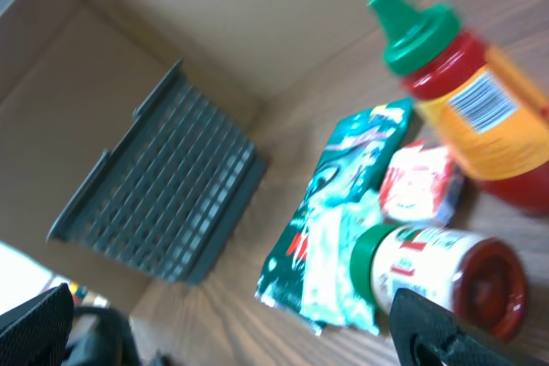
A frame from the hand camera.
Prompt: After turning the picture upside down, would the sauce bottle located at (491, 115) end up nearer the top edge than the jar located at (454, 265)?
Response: no

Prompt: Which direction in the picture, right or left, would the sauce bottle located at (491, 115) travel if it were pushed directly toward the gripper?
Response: left

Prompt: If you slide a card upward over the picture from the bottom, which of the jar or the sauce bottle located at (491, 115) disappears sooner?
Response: the jar

